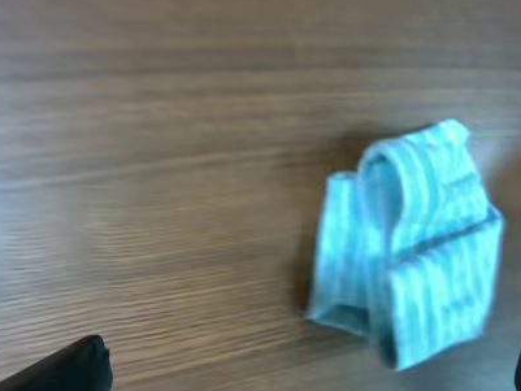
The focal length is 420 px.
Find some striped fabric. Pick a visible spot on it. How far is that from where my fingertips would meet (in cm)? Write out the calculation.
Where the fingertips would meet: at (312, 356), depth ≈ 9.5 cm
Striped fabric: at (412, 221), depth ≈ 21.5 cm
Ahead = object depth − fingertip depth = 21.5 − 9.5 = 12.0 cm
Right of the fingertips ≈ 5.0 cm
Down from the fingertips ≈ -2.7 cm
Total distance = √(ahead² + right² + down²) = √(12.0² + 5.0² + (-2.7)²) = 13.3 cm
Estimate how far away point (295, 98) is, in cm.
23.6
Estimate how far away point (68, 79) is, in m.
0.198
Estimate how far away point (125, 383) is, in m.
0.213
